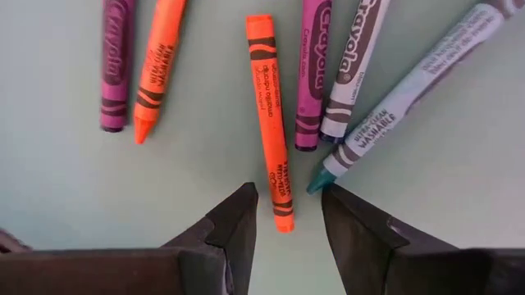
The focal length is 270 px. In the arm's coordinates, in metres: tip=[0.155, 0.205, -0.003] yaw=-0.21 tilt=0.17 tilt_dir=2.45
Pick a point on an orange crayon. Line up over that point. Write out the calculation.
Orange crayon: at (270, 120)
Where the gripper would land: (289, 196)
Offset right in the picture ≈ -0.006 m
Offset up in the picture ≈ 0.033 m
Picture right, in the arm's axes = (cos(yaw), sin(yaw)) = (cos(-0.21), sin(-0.21)) = (0.978, -0.208)
Picture up, in the arm's axes = (-sin(yaw), cos(yaw)) = (0.208, 0.978)
Move = offset right × picture right + offset up × picture up = -0.006 × (0.978, -0.208) + 0.033 × (0.208, 0.978) = (0.001, 0.034) m
New position = tip + move = (0.155, 0.205) + (0.001, 0.034) = (0.156, 0.239) m
Length of the move = √(0.001² + 0.034²) = 0.034 m
Lined up already (within 0.02 m)? 0.034 ≥ 0.02, so no
